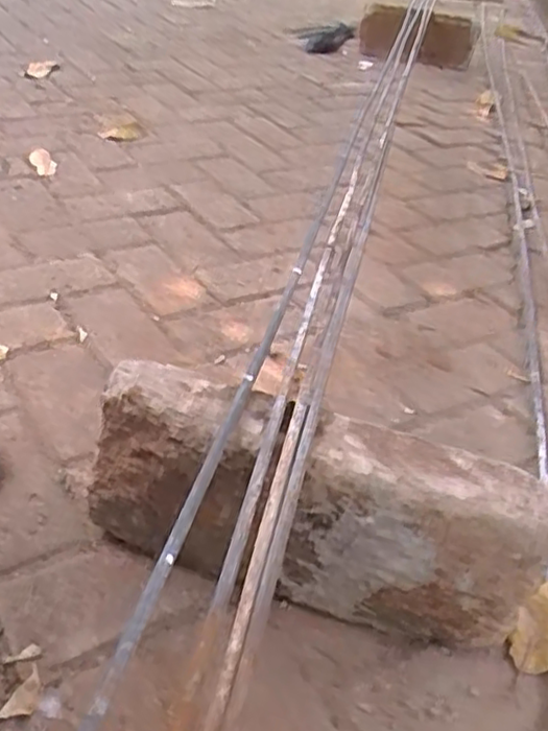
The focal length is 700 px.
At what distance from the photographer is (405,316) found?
41.23 inches

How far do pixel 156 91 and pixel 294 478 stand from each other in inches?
55.06

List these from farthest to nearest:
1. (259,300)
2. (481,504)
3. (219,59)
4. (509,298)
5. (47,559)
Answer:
(219,59) > (509,298) > (259,300) > (47,559) > (481,504)

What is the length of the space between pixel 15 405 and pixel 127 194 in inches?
21.94

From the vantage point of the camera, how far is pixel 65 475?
720mm

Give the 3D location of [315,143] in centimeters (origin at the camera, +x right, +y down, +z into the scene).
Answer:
(9.6, -50.8, 157.1)

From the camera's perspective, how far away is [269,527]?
0.488 m

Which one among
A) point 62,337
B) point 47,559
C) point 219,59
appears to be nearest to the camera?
point 47,559

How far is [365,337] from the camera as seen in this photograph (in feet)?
3.287

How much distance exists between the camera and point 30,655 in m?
0.564

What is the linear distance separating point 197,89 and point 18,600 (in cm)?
142.6

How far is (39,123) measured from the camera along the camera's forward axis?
4.629 ft

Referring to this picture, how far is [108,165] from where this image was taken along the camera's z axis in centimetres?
134.2

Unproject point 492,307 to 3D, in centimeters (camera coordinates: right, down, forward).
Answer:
(34.2, -9.2, 109.9)

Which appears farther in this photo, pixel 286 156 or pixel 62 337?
pixel 286 156

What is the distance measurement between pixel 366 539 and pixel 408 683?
0.423 ft

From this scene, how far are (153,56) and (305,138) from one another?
0.583 m

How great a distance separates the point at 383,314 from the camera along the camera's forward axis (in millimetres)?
1049

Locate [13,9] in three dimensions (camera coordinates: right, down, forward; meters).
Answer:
(-0.780, -1.062, 2.001)

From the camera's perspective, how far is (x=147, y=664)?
1.882 feet

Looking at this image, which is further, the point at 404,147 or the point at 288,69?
the point at 288,69

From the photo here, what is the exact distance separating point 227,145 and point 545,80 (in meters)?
1.334

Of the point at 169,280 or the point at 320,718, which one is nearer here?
the point at 320,718
